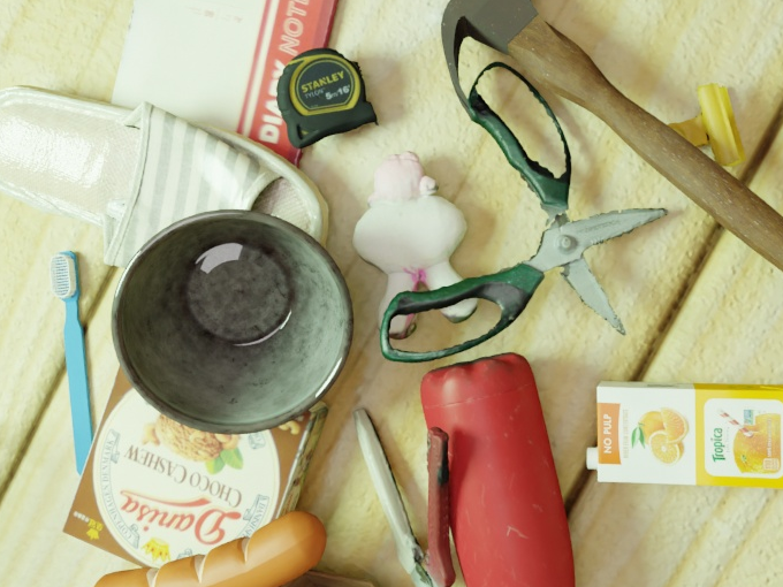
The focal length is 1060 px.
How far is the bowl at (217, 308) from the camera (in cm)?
67.1
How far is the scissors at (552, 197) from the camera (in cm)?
67.4
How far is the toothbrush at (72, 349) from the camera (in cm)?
76.4
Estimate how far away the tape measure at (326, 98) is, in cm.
71.0
